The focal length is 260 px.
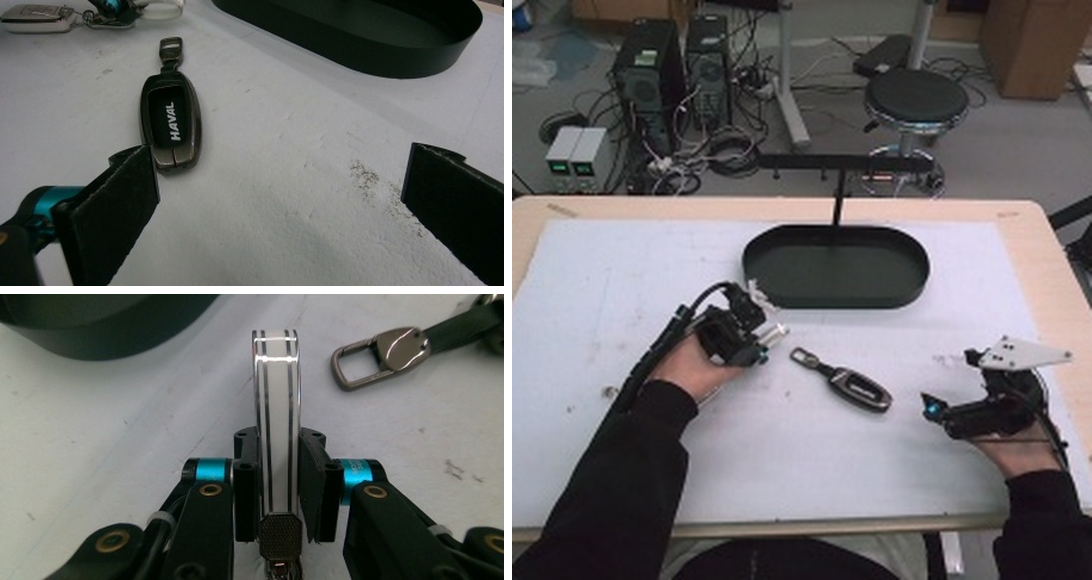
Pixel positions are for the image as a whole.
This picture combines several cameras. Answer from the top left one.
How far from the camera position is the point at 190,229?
14.1 cm

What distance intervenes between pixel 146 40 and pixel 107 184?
0.236m

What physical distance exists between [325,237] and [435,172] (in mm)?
73

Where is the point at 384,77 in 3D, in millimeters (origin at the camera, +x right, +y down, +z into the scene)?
(113, -56, 219)

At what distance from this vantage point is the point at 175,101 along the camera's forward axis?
18.4cm

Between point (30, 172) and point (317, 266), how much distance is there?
18.3 cm

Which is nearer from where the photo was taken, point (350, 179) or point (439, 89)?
point (350, 179)

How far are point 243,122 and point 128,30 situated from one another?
0.179 metres

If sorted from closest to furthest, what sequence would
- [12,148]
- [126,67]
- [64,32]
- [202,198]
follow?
[202,198] < [12,148] < [126,67] < [64,32]

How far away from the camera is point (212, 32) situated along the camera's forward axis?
0.265 meters

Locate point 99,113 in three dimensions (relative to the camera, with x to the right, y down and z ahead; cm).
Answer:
(-11.5, -2.2, 19.5)

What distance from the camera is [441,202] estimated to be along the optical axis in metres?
0.078

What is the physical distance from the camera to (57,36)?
264 mm

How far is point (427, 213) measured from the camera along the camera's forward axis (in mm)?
84

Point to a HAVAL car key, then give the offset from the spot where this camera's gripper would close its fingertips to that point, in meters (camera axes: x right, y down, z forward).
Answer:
(171,122), offset (-0.063, -0.020, 0.063)

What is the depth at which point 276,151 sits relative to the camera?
17.2cm

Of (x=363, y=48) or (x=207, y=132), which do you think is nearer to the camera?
(x=207, y=132)

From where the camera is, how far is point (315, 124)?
0.612 feet
